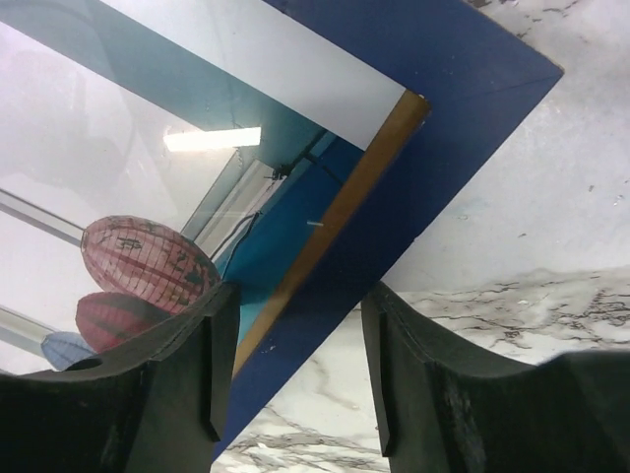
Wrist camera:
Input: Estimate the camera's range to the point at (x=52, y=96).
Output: The camera is 119 mm from the point at (x=52, y=96).
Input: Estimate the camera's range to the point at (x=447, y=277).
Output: The camera is 144 mm from the point at (x=447, y=277).
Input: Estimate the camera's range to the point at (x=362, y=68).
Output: The camera is 96 mm from the point at (x=362, y=68).
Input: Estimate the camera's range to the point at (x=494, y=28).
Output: The camera is 84 mm from the point at (x=494, y=28).
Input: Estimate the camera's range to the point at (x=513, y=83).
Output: The camera is 89 mm from the point at (x=513, y=83).
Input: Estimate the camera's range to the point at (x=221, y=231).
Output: The camera is 136 mm from the point at (x=221, y=231).
